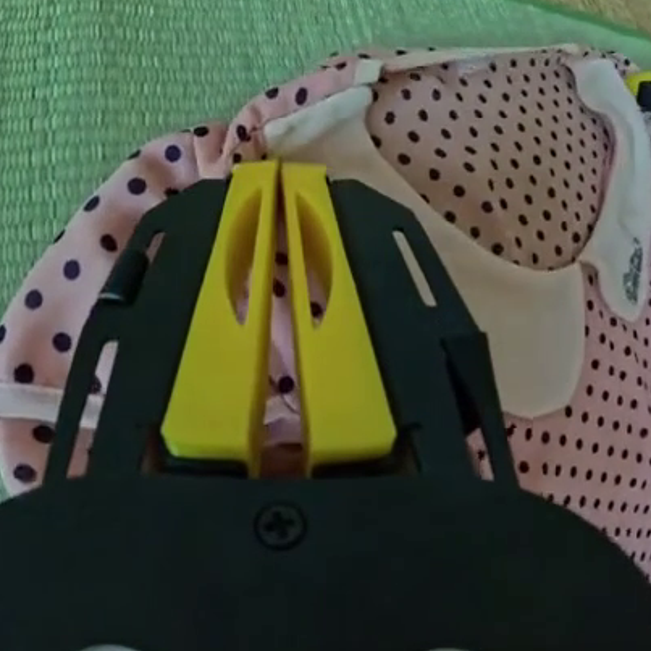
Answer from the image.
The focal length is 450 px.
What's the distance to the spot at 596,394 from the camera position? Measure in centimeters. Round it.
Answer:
29 centimeters.
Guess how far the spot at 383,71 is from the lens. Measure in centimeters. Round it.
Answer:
23 centimeters.
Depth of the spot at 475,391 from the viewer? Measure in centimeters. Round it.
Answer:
8 centimeters.
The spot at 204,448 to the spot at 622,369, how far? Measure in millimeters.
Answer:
336 millimeters.
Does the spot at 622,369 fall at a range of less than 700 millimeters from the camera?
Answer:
Yes.
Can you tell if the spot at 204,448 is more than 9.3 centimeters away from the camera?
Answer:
No.
